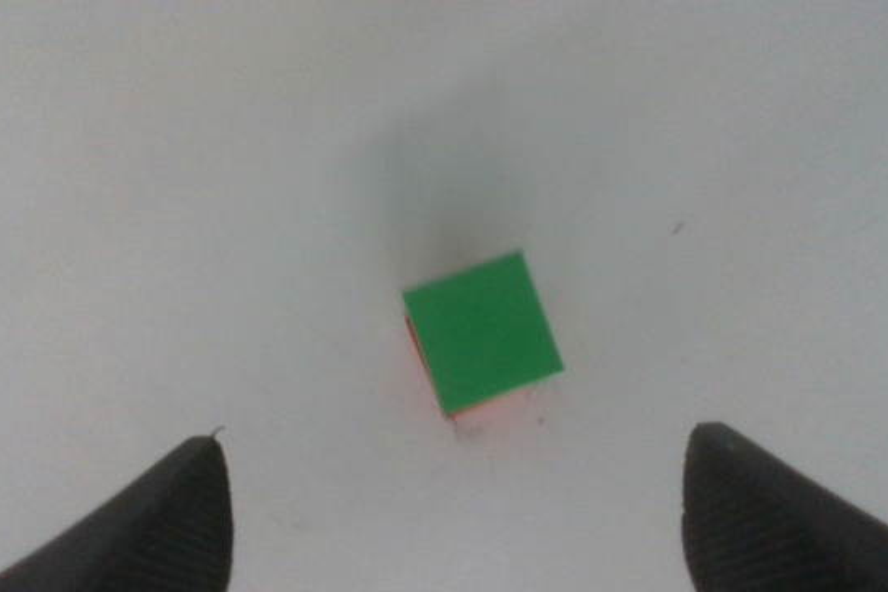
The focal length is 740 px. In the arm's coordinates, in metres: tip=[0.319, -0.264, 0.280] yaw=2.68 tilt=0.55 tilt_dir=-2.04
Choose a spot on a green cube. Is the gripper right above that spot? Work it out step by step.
Green cube: pixel (476, 314)
Going straight down, the gripper lands at: (450, 442)
Gap right in the image ≈ 0.012 m
Gap up in the image ≈ 0.048 m
Image right, in the arm's axes = (cos(yaw), sin(yaw)) = (cos(2.68), sin(2.68)) = (-0.895, 0.445)
Image up, in the arm's axes = (-sin(yaw), cos(yaw)) = (-0.445, -0.895)
Move = gap right · image right + gap up · image up = 0.012 · (-0.895, 0.445) + 0.048 · (-0.445, -0.895) = (-0.032, -0.038) m
Target = tip + move = (0.319, -0.264) + (-0.032, -0.038) = (0.287, -0.302) m
Distance to move = √((-0.032)² + (-0.038)²) = 0.050 m
Lined up (within 0.02 m)? 0.050 ≥ 0.02, so no
